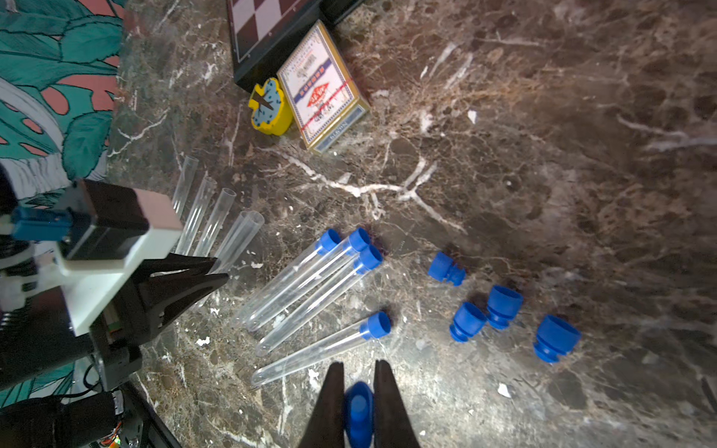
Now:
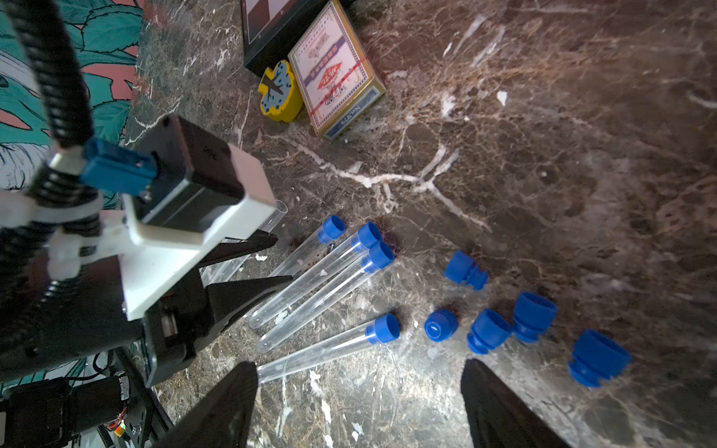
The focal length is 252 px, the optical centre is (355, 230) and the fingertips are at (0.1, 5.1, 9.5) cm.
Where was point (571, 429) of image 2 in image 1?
[538, 401]
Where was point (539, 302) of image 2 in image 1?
[508, 294]
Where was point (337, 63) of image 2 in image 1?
[325, 83]
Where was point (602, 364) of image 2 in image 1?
[559, 343]
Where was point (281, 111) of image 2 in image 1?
[272, 126]
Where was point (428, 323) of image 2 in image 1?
[416, 318]
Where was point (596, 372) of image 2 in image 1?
[555, 350]
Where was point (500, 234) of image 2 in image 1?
[475, 236]
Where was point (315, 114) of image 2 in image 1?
[305, 129]
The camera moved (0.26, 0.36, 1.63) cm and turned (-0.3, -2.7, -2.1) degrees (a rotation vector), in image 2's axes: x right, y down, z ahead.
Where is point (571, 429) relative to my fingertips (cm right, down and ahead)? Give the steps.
Match in image 1: (538, 401)
Lens distortion: small
With the camera's turn undone = (538, 401) rotated by (0.3, 2.7, 2.1) degrees = (549, 412)
Disparity in x = 549 - 571 = -22 px
Pixels from centre = 549 - 355 = 194 px
Depth = (focal length × move right - pixels from centre × move ahead) / disparity = (252 × 0.26 - 194 × 1.63) / (-22) = (65.52 - 316.22) / (-22) = -250.7 / (-22) = 11.4 cm
Right of the camera ≈ 9.9 cm
Down from the camera ≈ 8.5 cm
Offset = (right, down, depth) - fingertips = (9.9, 8.5, 11.4) - (0.1, 5.1, 9.5) = (9.8, 3.4, 1.9) cm
Would the fingertips close on that exact spot? no
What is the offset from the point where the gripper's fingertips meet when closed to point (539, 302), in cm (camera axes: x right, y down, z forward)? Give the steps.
Match in image 1: (508, 294)
Lens distortion: small
With the camera's turn undone = (508, 294) rotated by (0.3, 2.7, 2.1) degrees = (522, 300)
Disparity in x = 522 - 539 = -17 px
Pixels from centre = 522 - 355 = 167 px
Depth = (focal length × move right - pixels from centre × move ahead) / disparity = (252 × 0.26 - 167 × 1.63) / (-17) = (65.52 - 272.21) / (-17) = -206.69 / (-17) = 12.2 cm
Right of the camera ≈ 9.0 cm
Down from the camera ≈ 3.3 cm
Offset = (right, down, depth) - fingertips = (9.0, 3.3, 12.2) - (0.1, 5.1, 9.5) = (8.9, -1.8, 2.7) cm
Would the fingertips close on that exact spot? no
